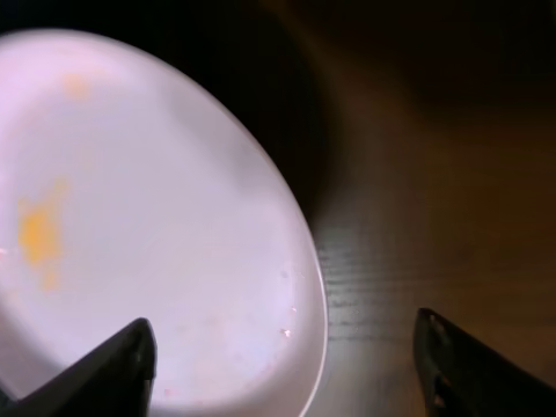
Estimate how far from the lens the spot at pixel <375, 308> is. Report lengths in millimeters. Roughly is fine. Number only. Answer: 174
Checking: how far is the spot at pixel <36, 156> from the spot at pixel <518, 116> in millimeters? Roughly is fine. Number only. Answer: 189
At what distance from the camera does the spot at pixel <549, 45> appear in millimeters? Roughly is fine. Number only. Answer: 129
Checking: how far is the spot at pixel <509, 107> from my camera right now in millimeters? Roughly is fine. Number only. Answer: 138
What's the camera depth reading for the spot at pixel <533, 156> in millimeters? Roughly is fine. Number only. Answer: 144
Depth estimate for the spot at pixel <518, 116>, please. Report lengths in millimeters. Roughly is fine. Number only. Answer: 139
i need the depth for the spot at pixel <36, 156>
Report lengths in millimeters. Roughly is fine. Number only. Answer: 151
